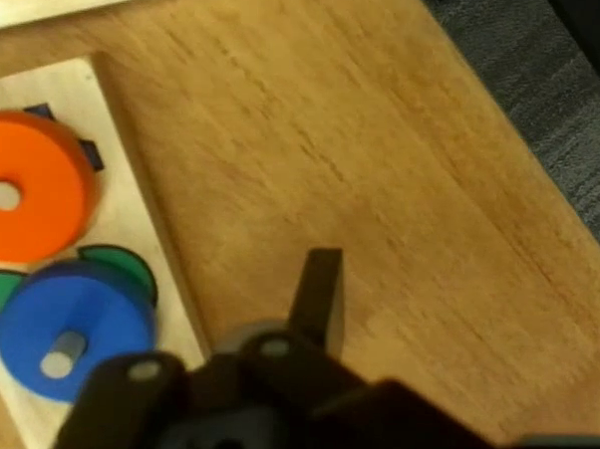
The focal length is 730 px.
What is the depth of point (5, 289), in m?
0.187
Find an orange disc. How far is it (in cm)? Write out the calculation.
Position in the image: (37, 166)
Edges: (9, 111), (9, 262)
Apparent size = 262 - 111 = 151 px
Physical size: about 3.6 cm
Distance from the camera = focal length * physical size / apparent size = 730 * 3.6 / 151 = 17.4 cm
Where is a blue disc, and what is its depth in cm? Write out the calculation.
Position in the image: (37, 326)
Edges: (6, 368), (137, 282)
Apparent size = sqrt((137 - 6)^2 + (368 - 282)^2) = 157 px
Physical size: about 3.8 cm
Distance from the camera = focal length * physical size / apparent size = 730 * 3.8 / 157 = 17.7 cm
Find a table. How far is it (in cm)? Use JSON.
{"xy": [360, 117], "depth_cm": 20.0}
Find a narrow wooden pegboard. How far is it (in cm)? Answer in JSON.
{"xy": [63, 86], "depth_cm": 17.6}
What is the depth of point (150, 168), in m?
0.196
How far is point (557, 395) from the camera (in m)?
0.234
